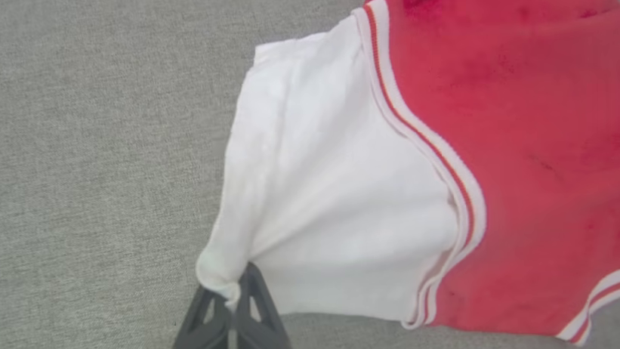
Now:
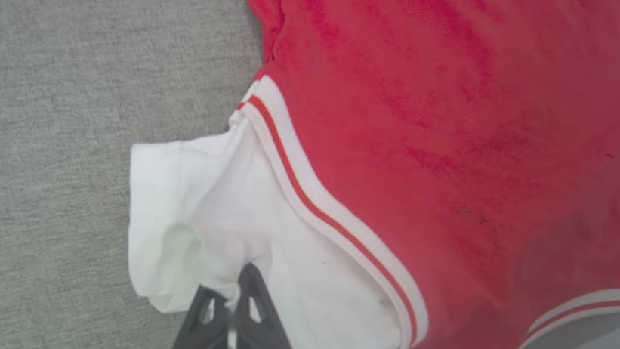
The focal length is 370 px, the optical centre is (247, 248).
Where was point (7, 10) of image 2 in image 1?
[148, 194]
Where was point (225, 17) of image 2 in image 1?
hidden
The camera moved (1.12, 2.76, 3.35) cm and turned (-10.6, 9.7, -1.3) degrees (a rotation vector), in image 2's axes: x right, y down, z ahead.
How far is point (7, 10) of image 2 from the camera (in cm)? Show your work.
Same point in image 1: (148, 194)
Lens distortion: too large to triangulate
Depth ≈ 13.4 cm
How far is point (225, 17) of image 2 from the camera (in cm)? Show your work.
Same point in image 1: hidden, so can't triangulate
Depth ≈ 15.3 cm
